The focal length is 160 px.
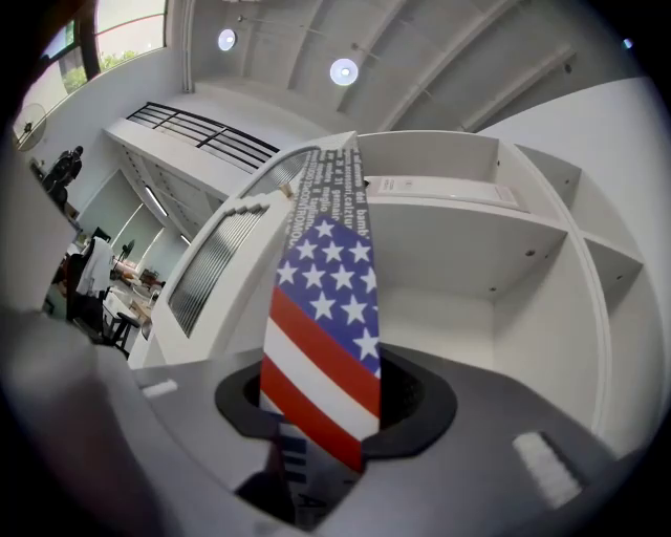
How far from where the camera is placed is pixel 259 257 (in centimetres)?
18.4

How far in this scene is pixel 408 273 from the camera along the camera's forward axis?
0.31 metres

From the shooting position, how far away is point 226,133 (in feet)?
6.34

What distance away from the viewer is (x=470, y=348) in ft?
0.82

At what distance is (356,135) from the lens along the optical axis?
0.38 meters

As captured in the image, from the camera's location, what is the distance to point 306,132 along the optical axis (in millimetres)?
2374

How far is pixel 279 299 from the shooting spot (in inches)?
2.62

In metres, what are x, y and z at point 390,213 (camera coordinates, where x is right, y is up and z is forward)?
(0.071, 0.071, 0.202)

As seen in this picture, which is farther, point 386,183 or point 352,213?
point 386,183

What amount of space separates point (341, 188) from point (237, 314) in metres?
0.17

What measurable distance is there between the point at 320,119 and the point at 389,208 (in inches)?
128.82

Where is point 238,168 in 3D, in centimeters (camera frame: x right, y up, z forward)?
(-137.2, 135.0, 178.2)

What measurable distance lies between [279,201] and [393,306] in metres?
0.33

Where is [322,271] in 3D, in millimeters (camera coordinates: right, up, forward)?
(-7, -2, 73)

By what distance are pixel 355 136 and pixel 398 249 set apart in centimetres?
35.9

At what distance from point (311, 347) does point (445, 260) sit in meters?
0.26

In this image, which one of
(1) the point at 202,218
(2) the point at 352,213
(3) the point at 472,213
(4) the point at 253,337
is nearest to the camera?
(2) the point at 352,213

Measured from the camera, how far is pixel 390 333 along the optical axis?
0.33 m

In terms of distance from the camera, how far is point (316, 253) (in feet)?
0.25

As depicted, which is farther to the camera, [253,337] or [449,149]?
[449,149]

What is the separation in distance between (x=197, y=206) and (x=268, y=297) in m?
3.54

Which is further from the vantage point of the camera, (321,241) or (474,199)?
(474,199)

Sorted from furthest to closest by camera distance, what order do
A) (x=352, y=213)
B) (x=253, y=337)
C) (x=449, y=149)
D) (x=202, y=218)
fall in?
(x=202, y=218) → (x=449, y=149) → (x=253, y=337) → (x=352, y=213)
